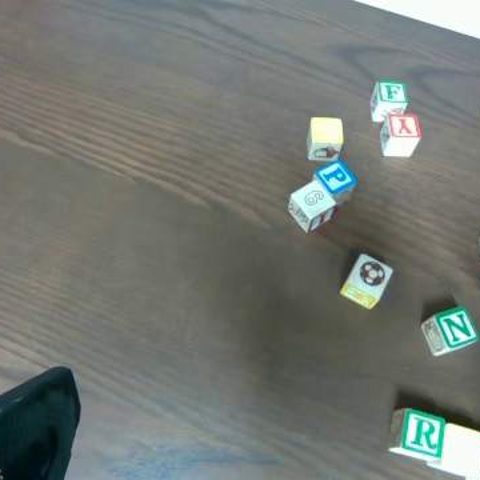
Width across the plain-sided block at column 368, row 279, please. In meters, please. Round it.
0.03 meters
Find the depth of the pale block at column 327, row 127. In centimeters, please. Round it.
42 centimeters
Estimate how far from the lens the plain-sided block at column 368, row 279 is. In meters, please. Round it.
0.35 meters
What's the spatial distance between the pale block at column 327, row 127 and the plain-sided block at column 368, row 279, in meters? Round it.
0.16 meters
